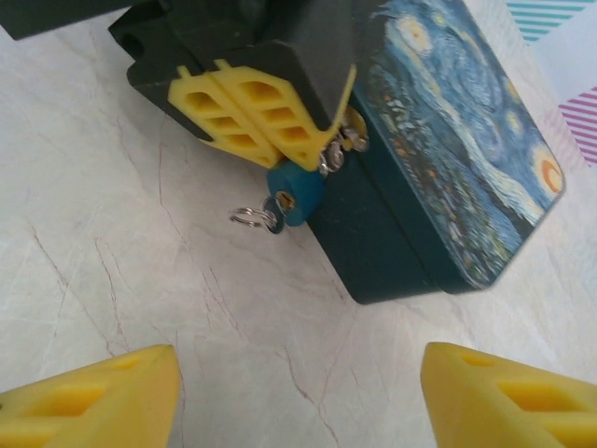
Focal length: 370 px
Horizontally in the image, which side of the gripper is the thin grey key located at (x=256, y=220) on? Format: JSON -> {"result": "left"}
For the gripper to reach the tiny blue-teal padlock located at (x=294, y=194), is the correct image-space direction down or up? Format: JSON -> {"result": "up"}
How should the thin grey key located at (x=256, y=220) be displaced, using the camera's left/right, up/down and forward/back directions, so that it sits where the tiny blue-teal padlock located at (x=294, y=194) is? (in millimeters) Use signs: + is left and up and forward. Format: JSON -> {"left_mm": -14, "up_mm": 10, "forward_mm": 6}
